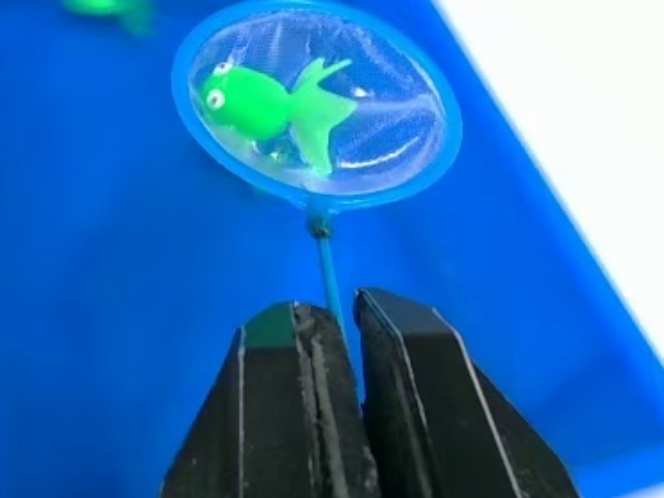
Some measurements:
Tell me the distance from the camera to the point at (390, 447). In cm, please. Roughly is fine.
Answer:
About 6 centimeters
does the point at (641, 372) exceed 10 centimeters in distance from the camera
Answer:
Yes
Camera distance of the point at (557, 488), in cm? Roughly is fine.
Answer:
About 6 centimeters
What is the distance between the camera and the point at (390, 441), in cm? Roughly is fine.
Answer:
About 7 centimeters
distance from camera to the point at (407, 368), in cm? Roughly is fine.
Answer:
About 7 centimeters
